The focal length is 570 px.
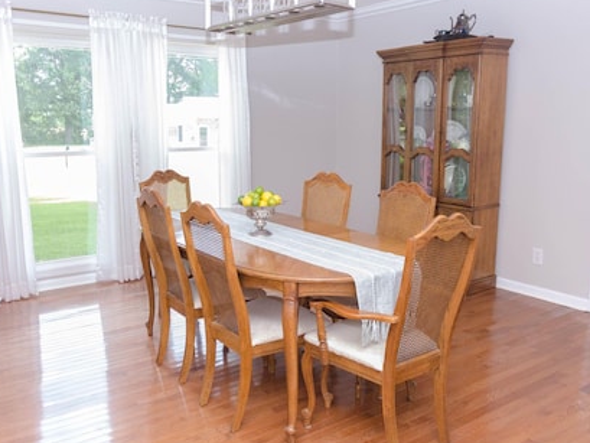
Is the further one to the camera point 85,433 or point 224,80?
point 224,80

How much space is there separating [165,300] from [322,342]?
3.73 feet

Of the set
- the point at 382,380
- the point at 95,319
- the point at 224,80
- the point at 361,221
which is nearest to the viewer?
the point at 382,380

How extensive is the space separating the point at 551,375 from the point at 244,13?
8.43 feet

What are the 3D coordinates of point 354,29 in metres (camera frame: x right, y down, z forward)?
(0.61, -1.97, 5.85)

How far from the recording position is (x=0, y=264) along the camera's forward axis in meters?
4.25

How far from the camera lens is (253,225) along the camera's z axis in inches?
135

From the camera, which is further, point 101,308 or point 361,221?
point 361,221

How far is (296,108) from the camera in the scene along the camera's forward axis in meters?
5.87

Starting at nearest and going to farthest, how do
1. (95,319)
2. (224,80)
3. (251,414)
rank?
(251,414), (95,319), (224,80)

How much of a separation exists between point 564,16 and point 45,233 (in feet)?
14.4

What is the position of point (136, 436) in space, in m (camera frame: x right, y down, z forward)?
(-0.70, 0.95, 2.50)

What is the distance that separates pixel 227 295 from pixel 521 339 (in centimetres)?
211

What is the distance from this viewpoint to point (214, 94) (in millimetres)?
5337

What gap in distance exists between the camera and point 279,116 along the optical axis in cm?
575

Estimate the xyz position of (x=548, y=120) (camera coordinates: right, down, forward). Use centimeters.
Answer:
(190, -76, 432)

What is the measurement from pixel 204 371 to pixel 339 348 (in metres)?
1.06

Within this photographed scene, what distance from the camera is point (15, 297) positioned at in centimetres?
433

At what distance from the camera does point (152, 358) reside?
10.8 ft

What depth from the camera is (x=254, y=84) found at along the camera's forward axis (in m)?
5.51

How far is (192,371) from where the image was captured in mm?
3158

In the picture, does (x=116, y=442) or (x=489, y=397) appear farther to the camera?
(x=489, y=397)

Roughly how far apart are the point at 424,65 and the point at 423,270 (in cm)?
301
